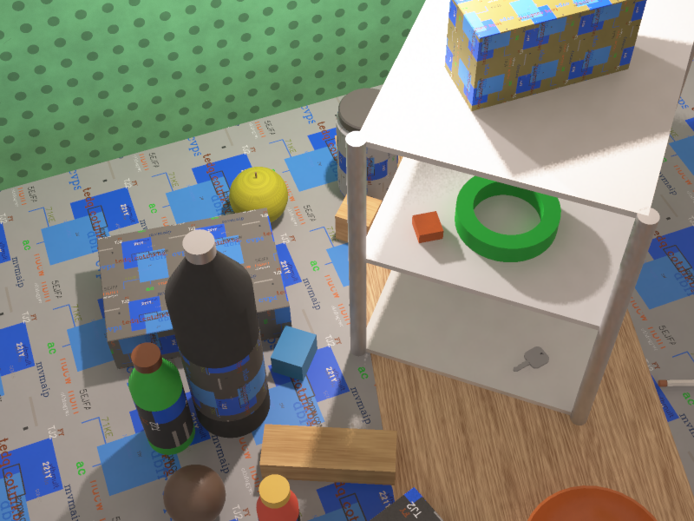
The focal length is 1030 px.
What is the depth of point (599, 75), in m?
1.002
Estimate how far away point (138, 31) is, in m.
1.400
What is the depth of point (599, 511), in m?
1.107
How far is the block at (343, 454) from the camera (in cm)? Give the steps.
Actual size ≈ 14.7 cm
Opposite edges: (261, 450), (394, 458)
Size in pixels = √((394 - 261)² + (458 - 450)²) = 133 px
Depth = focal length × actual size / size in pixels = 1030 × 14.7 / 133 = 113.8 cm
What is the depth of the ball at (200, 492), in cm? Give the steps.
Actual size ≈ 6.4 cm
Opposite edges: (164, 492), (225, 492)
Size in pixels = 225 - 164 = 61 px
Depth = focal length × actual size / size in pixels = 1030 × 6.4 / 61 = 108.1 cm
